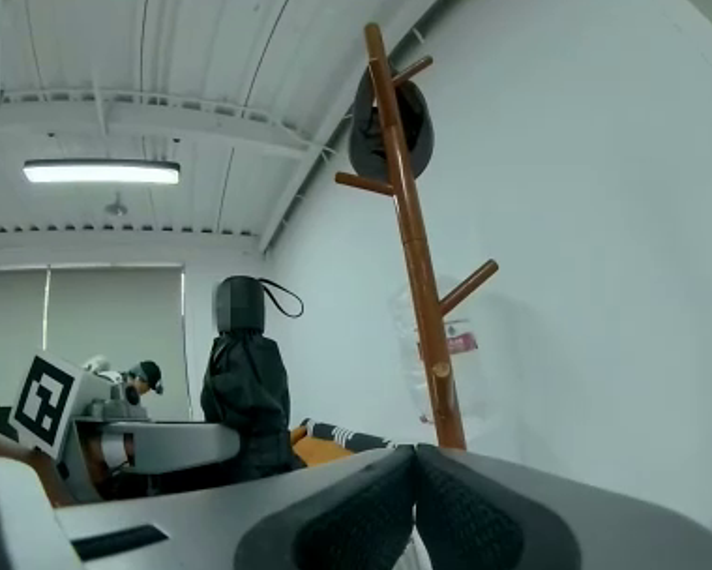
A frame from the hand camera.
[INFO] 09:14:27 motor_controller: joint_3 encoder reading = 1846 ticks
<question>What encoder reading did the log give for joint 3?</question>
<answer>The log gave a reading of 1846 ticks for joint 3.</answer>
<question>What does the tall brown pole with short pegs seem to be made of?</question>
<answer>It seems to be made of wood.</answer>
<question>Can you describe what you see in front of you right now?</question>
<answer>I see a room with white walls and a white ceiling, a brown stand with a dark hat on it, a black folded umbrella, a square black-and-white marker, and a person in a cap in the background, with my dark gripper fingers at the bottom.</answer>
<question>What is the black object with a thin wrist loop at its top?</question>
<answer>It looks like a folded umbrella standing upright.</answer>
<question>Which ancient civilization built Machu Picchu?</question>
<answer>The Inca</answer>
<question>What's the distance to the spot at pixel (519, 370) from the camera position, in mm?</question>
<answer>789 millimetres</answer>
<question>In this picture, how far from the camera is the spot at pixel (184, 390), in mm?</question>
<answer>3193 millimetres</answer>
